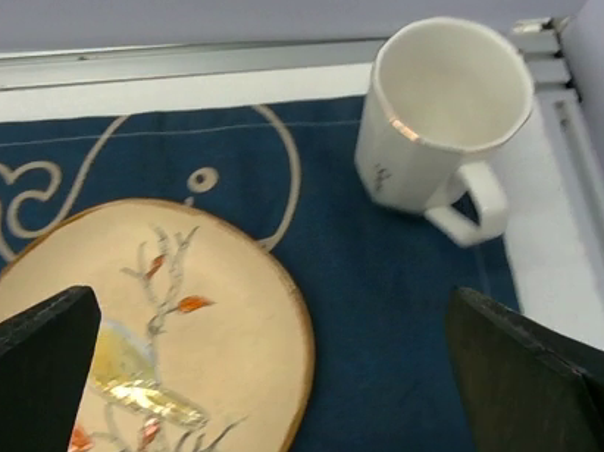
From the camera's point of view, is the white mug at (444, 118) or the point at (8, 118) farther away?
point at (8, 118)
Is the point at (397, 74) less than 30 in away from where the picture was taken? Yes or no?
yes
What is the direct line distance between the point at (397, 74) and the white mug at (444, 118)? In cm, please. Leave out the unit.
4.4
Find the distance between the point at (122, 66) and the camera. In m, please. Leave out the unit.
0.433
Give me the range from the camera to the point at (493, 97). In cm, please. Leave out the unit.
31.8
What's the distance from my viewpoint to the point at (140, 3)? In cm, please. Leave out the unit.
40.6
